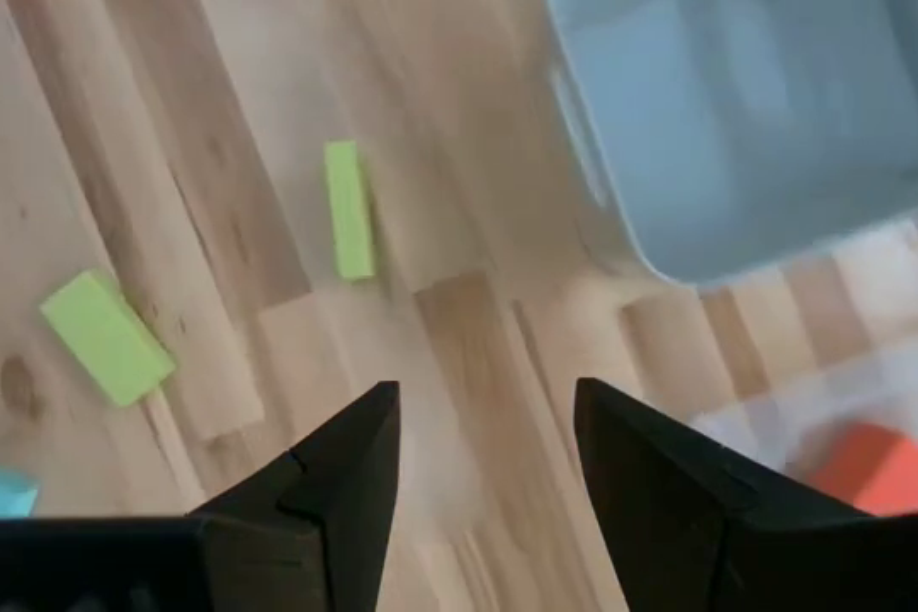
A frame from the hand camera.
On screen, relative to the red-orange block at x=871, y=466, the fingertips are higher.
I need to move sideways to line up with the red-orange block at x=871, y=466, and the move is 0.187 m to the right.
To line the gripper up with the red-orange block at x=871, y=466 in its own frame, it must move 0.101 m down.
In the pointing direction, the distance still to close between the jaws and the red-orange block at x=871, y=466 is 0.114 m.
